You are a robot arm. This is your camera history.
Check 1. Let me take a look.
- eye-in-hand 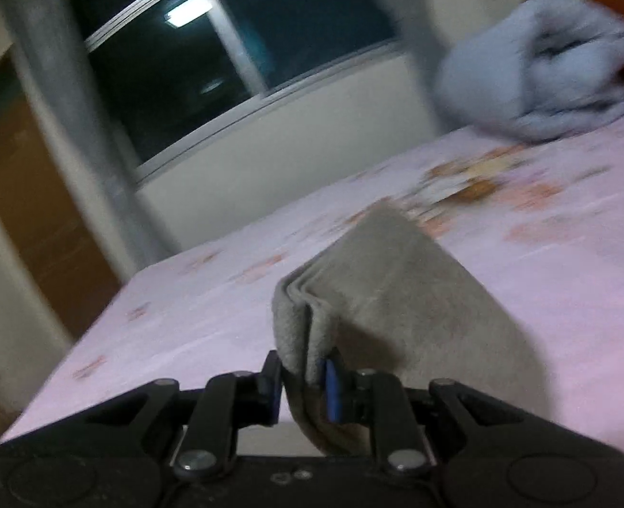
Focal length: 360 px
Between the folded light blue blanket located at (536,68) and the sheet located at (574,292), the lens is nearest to the sheet.
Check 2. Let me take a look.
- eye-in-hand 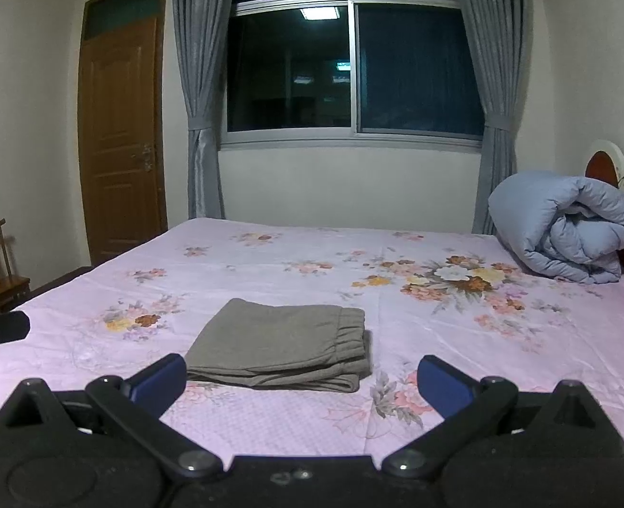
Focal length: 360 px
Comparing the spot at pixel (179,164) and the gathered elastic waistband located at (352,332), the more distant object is the spot at pixel (179,164).
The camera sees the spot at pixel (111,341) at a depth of 2.1 ft.
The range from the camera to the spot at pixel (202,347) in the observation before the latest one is 1.9 ft.
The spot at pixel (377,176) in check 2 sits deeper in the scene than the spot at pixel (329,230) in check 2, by 1.3 ft.
